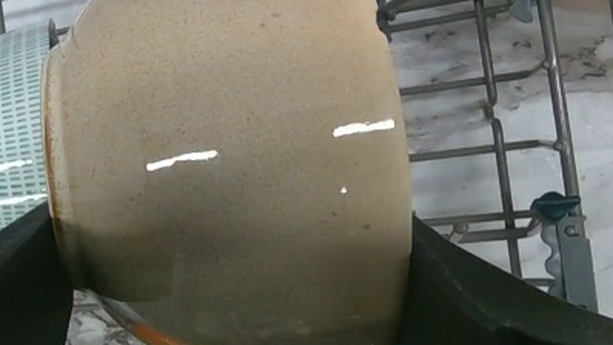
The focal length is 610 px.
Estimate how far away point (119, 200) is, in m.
0.101
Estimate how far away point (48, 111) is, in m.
0.105
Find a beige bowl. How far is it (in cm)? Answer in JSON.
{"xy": [228, 160], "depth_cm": 9.7}
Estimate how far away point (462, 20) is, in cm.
29.7
